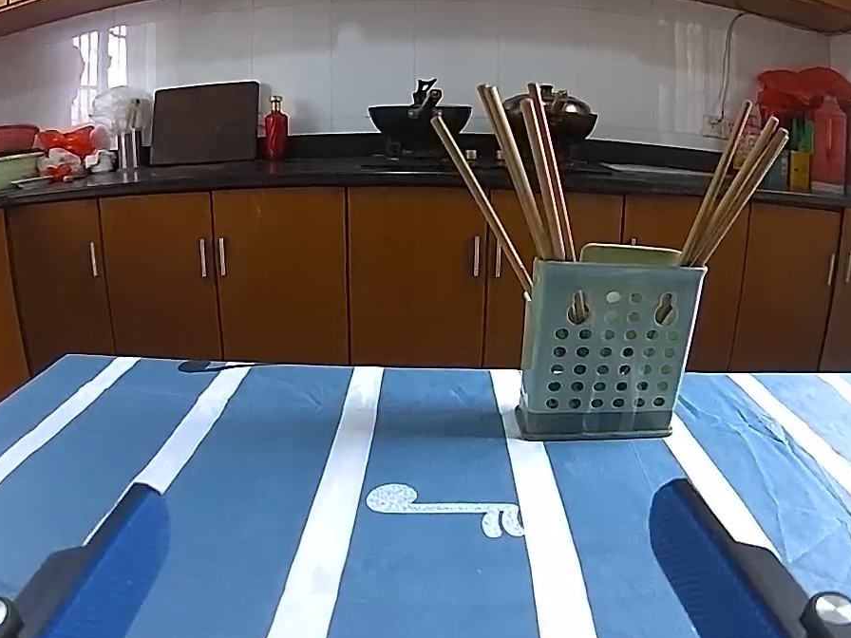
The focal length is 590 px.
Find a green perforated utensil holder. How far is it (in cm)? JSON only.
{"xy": [606, 319], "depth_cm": 41.0}
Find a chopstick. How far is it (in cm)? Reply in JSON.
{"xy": [485, 91], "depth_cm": 34.1}
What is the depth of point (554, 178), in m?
0.355
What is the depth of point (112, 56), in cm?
191.9
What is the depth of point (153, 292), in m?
1.609
